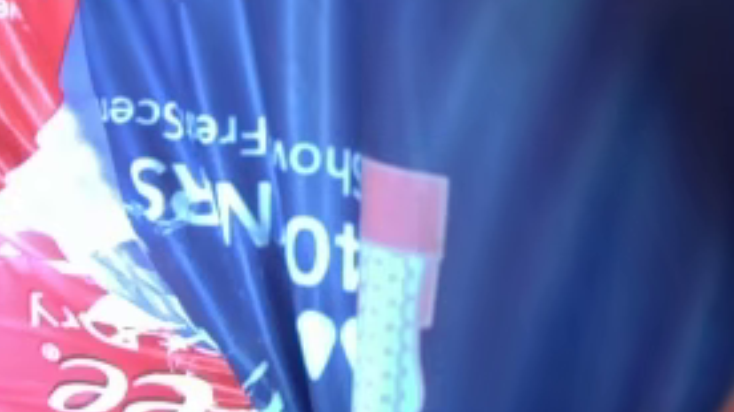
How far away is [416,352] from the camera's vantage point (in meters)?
0.068

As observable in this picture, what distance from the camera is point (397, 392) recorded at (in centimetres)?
6.9

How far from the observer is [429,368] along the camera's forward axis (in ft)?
0.224

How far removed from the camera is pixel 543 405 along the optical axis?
0.221 ft

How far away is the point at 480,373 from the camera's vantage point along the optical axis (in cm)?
6.8

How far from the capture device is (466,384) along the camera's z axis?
68 millimetres
